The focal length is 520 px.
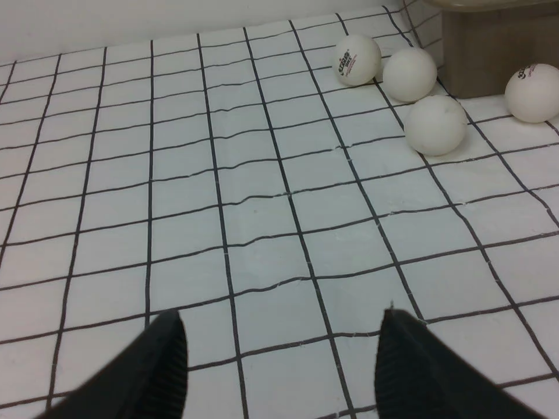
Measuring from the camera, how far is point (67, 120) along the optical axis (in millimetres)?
454

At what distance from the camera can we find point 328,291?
11.40 inches

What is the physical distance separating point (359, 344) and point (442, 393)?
18.8cm

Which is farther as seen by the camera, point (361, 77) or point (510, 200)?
point (361, 77)

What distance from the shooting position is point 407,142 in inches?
14.47

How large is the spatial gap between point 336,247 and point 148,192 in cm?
14.4

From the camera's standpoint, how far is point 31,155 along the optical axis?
0.419 meters

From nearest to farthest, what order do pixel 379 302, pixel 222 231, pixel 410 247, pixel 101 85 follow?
1. pixel 379 302
2. pixel 410 247
3. pixel 222 231
4. pixel 101 85

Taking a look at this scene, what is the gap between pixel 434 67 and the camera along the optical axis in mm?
402

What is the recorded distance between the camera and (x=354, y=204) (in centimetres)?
33.9

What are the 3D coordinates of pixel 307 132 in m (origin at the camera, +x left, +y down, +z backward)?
(-0.022, -0.059, -0.402)

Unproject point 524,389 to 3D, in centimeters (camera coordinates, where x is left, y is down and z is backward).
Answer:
(-11.1, 8.1, -23.9)

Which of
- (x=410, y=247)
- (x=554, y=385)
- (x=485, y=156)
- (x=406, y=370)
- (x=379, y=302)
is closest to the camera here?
(x=406, y=370)

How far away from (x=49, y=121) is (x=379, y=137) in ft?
0.920

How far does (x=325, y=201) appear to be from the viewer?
0.344 metres

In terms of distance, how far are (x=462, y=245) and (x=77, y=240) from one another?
9.44 inches

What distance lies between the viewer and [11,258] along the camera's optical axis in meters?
0.336

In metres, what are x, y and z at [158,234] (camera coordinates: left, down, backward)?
(0.078, 0.016, -0.338)

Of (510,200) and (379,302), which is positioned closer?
(379,302)

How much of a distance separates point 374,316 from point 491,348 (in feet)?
0.187

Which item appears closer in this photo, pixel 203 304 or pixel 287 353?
pixel 287 353

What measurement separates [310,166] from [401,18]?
0.242 m

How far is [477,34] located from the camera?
0.360 metres
